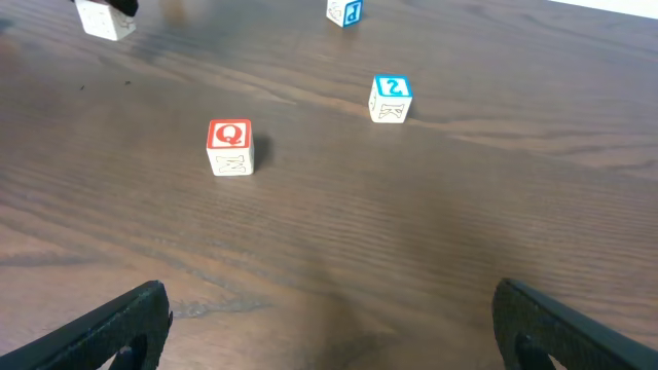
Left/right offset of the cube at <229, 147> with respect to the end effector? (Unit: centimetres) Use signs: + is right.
-6.8

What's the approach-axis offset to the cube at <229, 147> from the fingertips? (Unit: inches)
6.0

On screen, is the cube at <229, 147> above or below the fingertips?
above

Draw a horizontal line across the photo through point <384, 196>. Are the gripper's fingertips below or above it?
below

